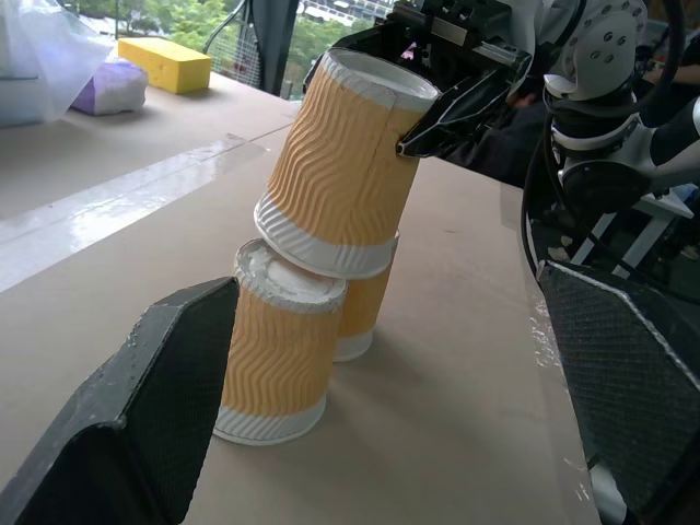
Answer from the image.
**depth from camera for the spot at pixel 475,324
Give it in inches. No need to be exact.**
14 in

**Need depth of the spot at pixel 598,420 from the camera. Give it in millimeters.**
77 mm

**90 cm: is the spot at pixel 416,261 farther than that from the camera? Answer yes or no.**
No

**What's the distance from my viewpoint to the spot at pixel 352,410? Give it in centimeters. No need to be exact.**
24 cm

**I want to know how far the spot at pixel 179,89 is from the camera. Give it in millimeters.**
636 mm

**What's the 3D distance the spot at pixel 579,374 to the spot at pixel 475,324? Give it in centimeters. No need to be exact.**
28 cm

